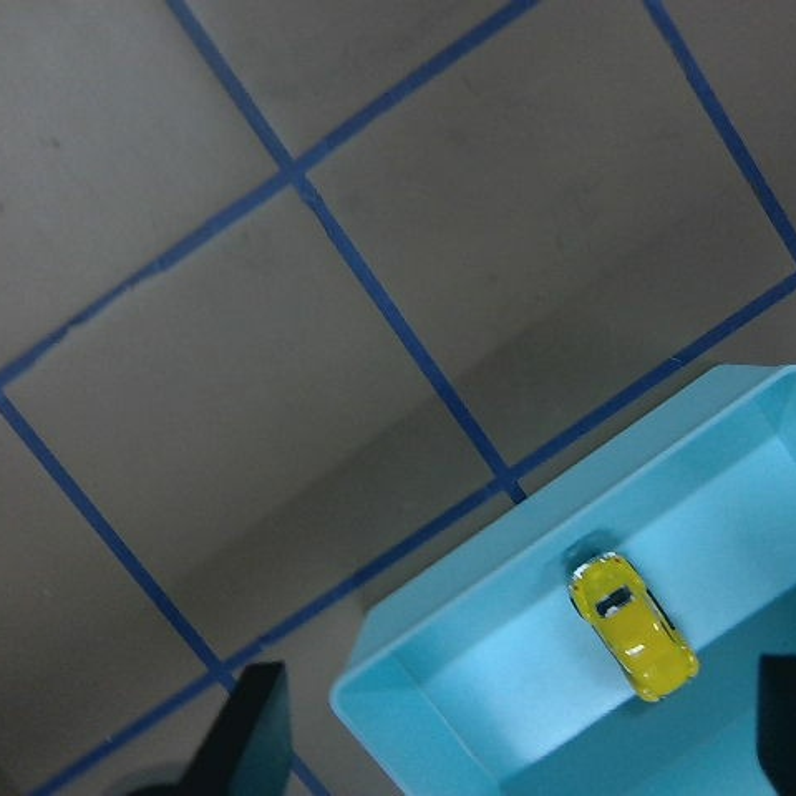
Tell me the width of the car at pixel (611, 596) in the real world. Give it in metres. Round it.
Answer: around 0.04 metres
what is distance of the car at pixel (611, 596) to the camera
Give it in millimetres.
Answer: around 493 millimetres
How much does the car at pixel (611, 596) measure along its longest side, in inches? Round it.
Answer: around 4 inches
